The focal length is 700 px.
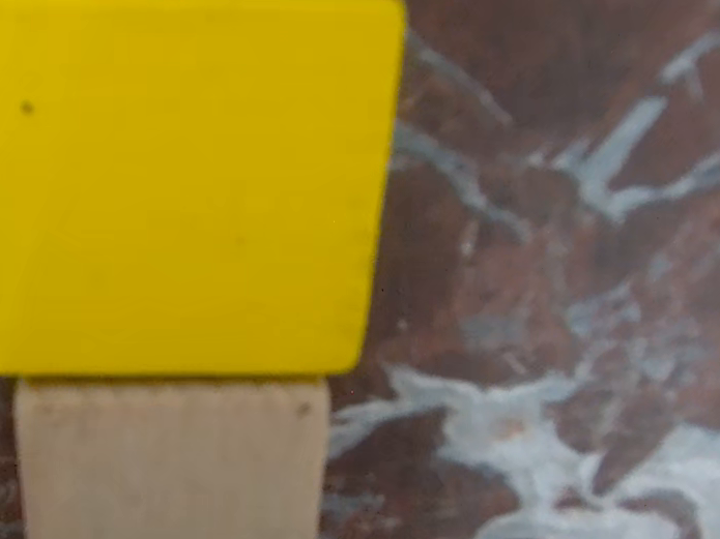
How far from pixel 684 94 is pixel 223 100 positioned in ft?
0.164

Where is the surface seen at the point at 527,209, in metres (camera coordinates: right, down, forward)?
(0.016, -0.006, 0.081)

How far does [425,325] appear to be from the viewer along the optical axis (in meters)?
0.083

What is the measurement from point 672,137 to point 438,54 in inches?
1.04

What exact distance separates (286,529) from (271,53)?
0.139ft

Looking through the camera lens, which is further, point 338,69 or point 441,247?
point 441,247

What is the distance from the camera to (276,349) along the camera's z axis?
6.2 cm

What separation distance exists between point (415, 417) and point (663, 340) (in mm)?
29

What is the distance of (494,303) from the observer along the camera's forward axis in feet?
0.277

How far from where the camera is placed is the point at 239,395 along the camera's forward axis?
6.3cm

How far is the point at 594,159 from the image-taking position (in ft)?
0.267

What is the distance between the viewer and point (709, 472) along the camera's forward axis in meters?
0.102

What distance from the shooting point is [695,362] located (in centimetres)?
9.5

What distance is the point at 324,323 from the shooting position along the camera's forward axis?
62 mm

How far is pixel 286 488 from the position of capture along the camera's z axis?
6.8 centimetres

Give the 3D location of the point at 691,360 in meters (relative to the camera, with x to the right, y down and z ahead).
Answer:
(0.036, 0.010, 0.095)

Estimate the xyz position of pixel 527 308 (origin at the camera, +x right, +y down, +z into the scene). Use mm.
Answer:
(17, 4, 86)

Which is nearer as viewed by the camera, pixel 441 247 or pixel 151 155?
pixel 151 155

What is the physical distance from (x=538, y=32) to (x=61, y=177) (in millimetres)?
48

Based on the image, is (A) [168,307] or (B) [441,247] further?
(B) [441,247]
